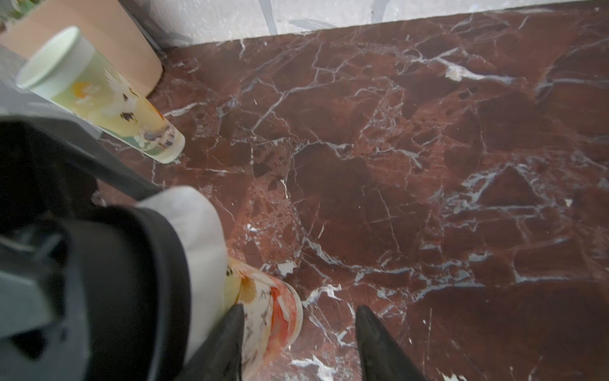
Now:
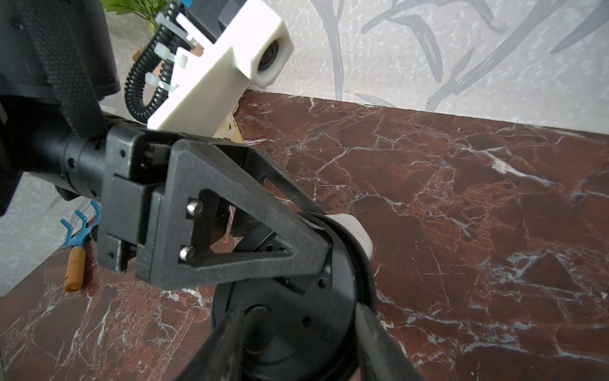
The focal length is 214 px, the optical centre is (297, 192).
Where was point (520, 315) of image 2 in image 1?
[476, 246]
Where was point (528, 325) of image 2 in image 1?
[484, 255]
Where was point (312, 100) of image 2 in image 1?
[243, 42]
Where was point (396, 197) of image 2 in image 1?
[340, 138]
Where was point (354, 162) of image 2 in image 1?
[292, 107]
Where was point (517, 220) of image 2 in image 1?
[473, 135]
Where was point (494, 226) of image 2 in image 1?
[448, 148]
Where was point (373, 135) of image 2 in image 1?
[312, 68]
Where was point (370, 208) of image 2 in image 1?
[312, 159]
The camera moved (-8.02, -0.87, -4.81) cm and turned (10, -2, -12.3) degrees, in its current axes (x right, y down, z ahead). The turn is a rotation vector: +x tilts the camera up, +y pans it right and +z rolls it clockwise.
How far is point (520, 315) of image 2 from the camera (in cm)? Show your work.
In image 1: (476, 246)
Lens distortion: small, but non-square pixels can throw off triangulation
Estimated depth ≈ 21.5 cm
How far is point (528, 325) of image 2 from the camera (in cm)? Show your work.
In image 1: (484, 255)
Lens distortion: small, but non-square pixels can throw off triangulation
Estimated depth ≈ 21.0 cm
